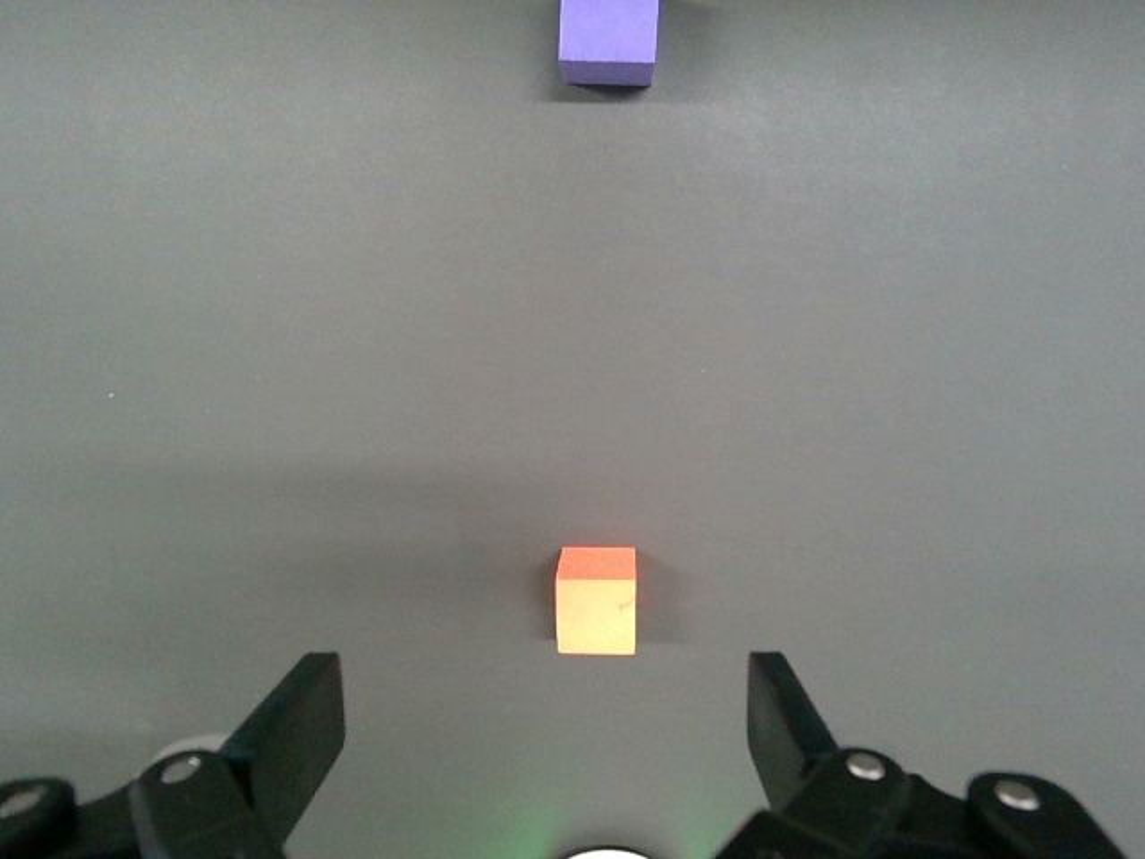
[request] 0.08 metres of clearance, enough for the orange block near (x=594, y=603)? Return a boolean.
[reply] True
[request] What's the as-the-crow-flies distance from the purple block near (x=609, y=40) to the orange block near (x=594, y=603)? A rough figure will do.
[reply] ~0.39 metres
